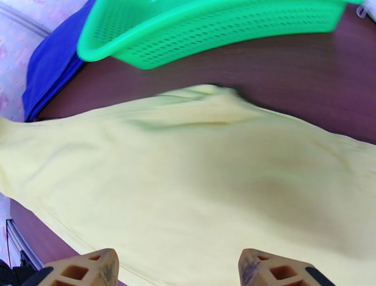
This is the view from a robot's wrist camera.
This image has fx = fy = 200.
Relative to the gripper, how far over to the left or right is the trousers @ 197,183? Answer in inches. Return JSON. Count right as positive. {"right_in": 0.4}
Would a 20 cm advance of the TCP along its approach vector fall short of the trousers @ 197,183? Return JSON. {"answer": false}
